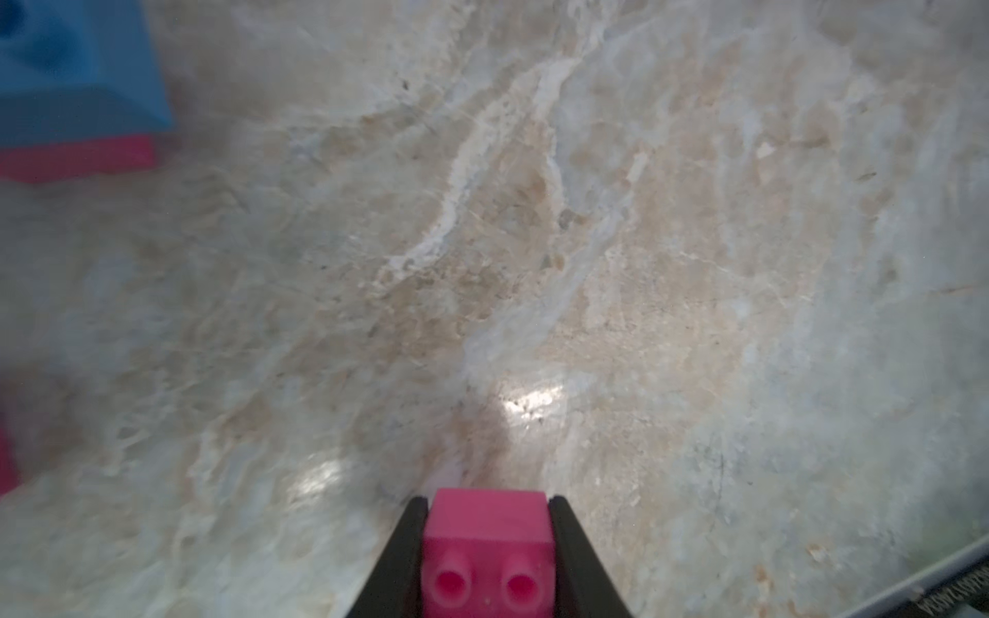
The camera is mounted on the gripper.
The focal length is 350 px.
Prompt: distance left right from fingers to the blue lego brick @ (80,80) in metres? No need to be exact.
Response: 0.07 left

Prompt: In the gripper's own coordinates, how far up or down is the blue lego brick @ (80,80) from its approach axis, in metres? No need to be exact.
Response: 0.09 up

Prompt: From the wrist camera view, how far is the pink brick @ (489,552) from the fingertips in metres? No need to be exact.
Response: 0.02

